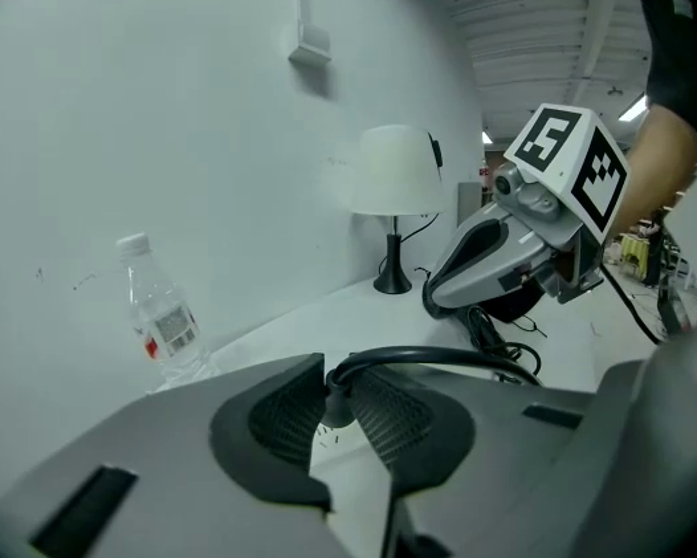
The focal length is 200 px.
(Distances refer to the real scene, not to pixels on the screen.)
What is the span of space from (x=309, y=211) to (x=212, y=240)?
202 millimetres

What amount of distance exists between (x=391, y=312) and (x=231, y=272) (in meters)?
0.322

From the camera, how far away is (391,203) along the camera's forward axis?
13.54 inches

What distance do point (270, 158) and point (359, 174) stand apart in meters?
0.176

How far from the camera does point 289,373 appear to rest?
0.288 ft

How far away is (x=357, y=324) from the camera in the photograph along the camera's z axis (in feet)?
1.270

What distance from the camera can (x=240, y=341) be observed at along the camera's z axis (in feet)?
1.126

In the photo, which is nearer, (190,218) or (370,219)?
(190,218)

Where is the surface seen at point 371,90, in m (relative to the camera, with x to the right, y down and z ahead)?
(0.074, -0.522, 0.419)

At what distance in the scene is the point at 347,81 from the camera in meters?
0.361

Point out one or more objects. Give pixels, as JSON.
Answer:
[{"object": "plug", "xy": [335, 402]}, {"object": "cord", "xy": [435, 354]}]

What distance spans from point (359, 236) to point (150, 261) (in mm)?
459

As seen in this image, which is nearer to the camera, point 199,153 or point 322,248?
point 199,153

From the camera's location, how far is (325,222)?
439 mm

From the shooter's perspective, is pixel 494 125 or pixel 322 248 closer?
pixel 322 248

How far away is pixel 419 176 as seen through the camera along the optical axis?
1.099 feet

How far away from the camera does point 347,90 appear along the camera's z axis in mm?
370

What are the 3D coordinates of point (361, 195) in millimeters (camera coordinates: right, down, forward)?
(26, -165, 373)
